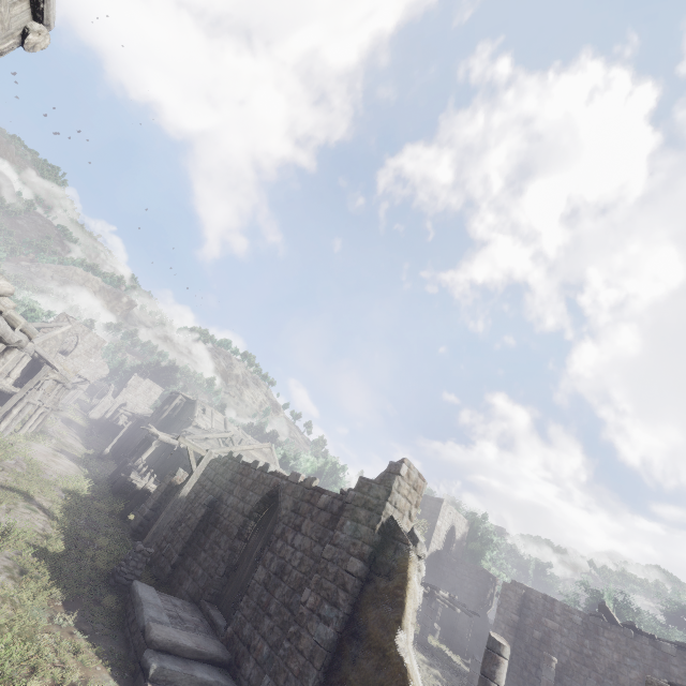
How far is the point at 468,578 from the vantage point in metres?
30.4

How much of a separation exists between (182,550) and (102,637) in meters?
5.24

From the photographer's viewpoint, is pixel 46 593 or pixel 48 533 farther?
pixel 48 533

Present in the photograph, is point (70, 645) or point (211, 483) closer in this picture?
point (70, 645)

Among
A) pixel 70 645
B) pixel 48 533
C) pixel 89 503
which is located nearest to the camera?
pixel 70 645

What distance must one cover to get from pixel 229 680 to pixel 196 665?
943mm

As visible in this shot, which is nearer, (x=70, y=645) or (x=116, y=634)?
(x=70, y=645)

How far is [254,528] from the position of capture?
1239cm

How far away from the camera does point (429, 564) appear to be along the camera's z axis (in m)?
33.0

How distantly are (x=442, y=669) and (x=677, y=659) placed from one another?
11428 millimetres

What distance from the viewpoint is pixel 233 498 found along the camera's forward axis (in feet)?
45.7

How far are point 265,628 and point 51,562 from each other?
21.4 feet

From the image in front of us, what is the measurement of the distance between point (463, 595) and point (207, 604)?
2734 centimetres

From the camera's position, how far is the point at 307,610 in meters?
8.16

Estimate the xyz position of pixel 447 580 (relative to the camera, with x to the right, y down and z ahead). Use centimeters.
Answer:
(956, 2172, 3138)

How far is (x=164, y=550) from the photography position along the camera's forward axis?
46.6ft

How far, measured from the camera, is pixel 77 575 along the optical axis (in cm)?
1020

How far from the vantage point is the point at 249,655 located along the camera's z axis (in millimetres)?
8758

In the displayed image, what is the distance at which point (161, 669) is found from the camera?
7.36 meters

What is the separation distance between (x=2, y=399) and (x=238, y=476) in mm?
23956

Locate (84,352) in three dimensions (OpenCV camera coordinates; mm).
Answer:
(-32994, 1161, 43719)

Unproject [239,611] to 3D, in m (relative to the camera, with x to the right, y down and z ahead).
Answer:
(-3.00, 7.79, 9.95)

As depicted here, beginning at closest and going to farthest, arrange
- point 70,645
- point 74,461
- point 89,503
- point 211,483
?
point 70,645 → point 211,483 → point 89,503 → point 74,461
